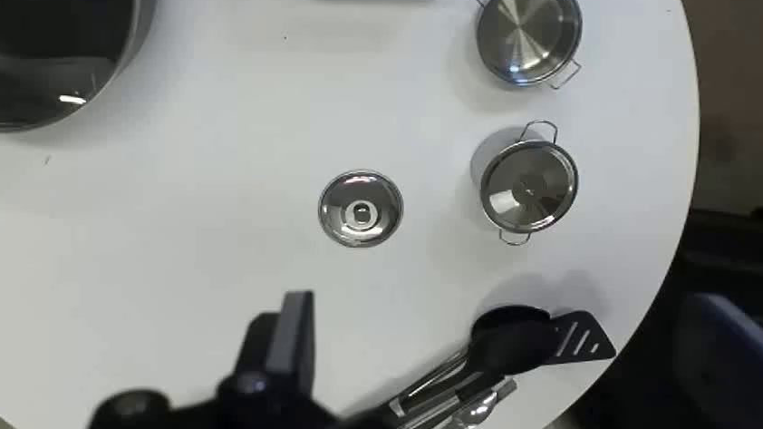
A gripper closing on the silver lid at [362, 205] needs an opening of about 0.091 m.
Looking through the camera, the silver lid at [362, 205] is about 0.725 m away.
